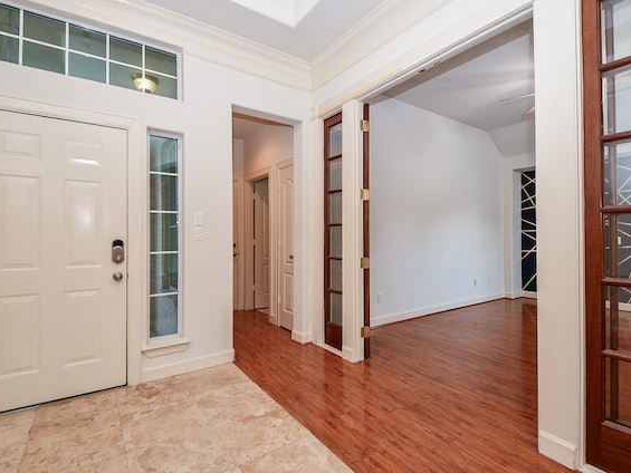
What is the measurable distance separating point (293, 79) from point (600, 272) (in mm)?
3216

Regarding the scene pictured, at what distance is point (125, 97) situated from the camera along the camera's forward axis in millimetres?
2760

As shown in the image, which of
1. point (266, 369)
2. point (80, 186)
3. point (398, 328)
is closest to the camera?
point (80, 186)

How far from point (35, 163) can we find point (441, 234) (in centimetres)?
500

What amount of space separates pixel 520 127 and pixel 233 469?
6.39 meters

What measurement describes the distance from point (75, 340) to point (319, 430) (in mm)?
1955

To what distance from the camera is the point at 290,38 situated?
127 inches

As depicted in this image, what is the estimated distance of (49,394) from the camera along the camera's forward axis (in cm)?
250

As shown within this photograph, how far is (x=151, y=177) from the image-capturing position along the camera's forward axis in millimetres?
2952

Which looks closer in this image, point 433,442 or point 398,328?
point 433,442

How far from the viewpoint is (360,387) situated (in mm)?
2686

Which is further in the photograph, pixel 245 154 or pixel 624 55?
pixel 245 154

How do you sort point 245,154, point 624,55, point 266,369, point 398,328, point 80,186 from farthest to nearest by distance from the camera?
point 245,154 > point 398,328 > point 266,369 > point 80,186 > point 624,55

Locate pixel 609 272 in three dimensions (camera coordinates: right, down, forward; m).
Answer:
(1.44, 0.18, 1.59)

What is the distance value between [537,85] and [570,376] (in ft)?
5.14

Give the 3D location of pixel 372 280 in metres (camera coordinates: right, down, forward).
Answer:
(0.78, 0.60, 4.51)

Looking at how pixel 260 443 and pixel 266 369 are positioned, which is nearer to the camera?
pixel 260 443

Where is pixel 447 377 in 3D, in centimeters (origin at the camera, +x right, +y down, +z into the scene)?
(115, 123, 287)

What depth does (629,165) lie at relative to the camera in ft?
5.14

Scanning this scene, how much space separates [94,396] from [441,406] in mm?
2593

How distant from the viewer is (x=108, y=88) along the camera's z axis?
8.85 ft

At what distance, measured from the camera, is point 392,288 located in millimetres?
4708

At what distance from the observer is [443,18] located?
2.34 metres
